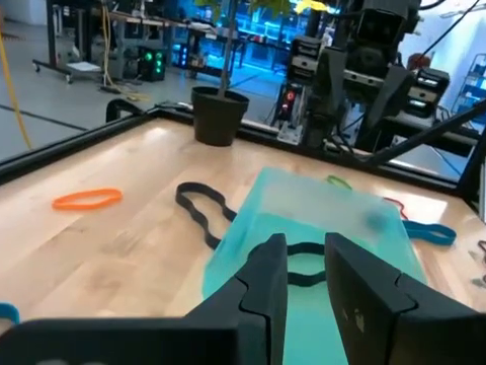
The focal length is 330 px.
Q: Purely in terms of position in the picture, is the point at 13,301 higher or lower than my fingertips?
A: lower
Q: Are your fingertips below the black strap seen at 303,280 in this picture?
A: no
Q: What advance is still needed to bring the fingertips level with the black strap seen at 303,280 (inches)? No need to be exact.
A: 8
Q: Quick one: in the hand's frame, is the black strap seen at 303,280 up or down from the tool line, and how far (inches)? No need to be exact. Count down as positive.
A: 6
